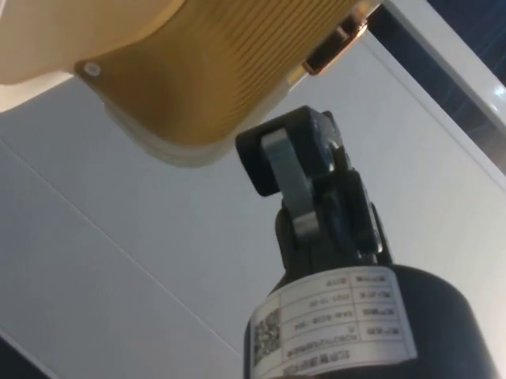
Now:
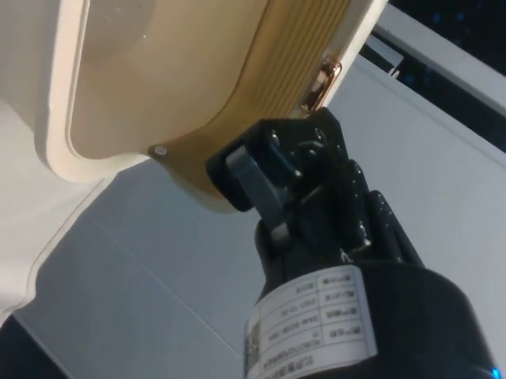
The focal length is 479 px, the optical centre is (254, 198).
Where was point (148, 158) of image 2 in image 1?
[72, 76]
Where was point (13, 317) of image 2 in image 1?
out of view
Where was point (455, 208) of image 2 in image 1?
[352, 121]
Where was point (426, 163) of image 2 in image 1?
[332, 72]
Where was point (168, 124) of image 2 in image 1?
[96, 29]
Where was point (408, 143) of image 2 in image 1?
hidden
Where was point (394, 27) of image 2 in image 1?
out of view
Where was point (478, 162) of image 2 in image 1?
[380, 77]
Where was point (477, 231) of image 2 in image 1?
[367, 145]
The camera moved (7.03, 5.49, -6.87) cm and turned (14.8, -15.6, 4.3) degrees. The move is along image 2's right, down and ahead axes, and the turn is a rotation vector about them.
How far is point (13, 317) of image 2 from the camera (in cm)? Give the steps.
In image 1: out of view, so can't triangulate
Depth ≈ 153.0 cm
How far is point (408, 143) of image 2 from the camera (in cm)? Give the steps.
In image 1: hidden, so can't triangulate
Depth ≈ 122.3 cm
